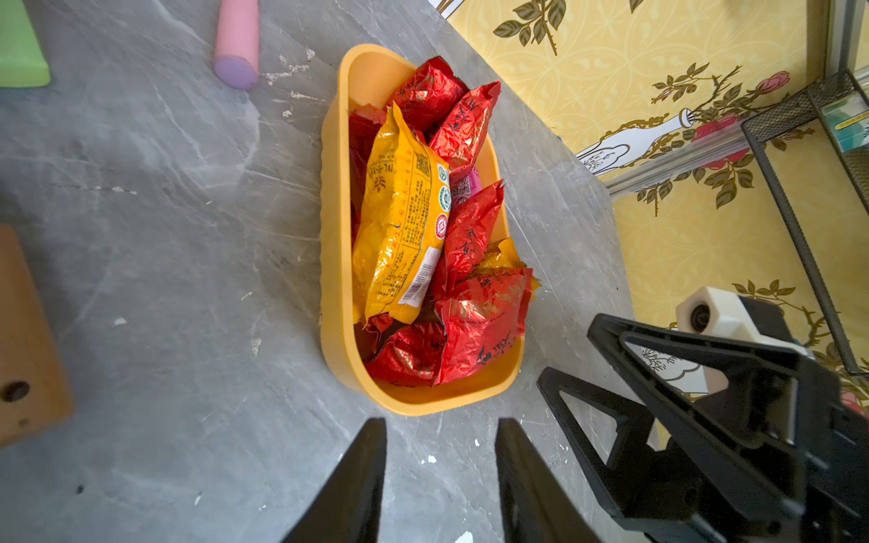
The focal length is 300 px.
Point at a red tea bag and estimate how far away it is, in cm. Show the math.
Pixel: (460, 136)
Edges: (445, 119), (485, 137)
Apparent size = √((485 - 445)² + (137 - 119)²) = 44 px
Actual size ≈ 3.4 cm
Depth = focal length × actual size / apparent size = 300 × 3.4 / 44 = 23.2 cm
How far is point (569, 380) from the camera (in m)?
0.21
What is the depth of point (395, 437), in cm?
22.9
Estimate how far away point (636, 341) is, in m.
0.15
